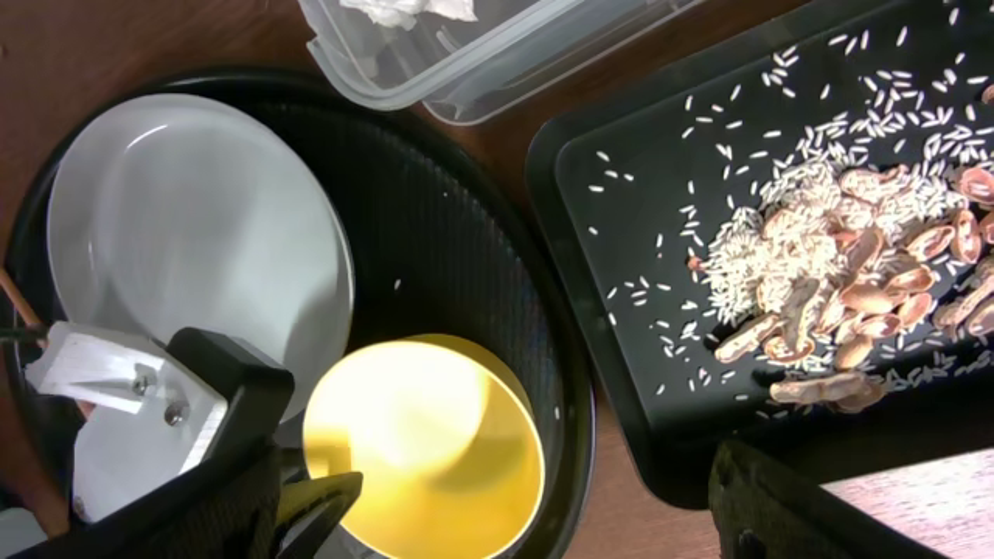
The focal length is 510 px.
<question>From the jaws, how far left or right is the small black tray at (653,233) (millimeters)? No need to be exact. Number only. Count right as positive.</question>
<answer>+76</answer>
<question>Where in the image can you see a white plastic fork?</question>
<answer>white plastic fork not found</answer>
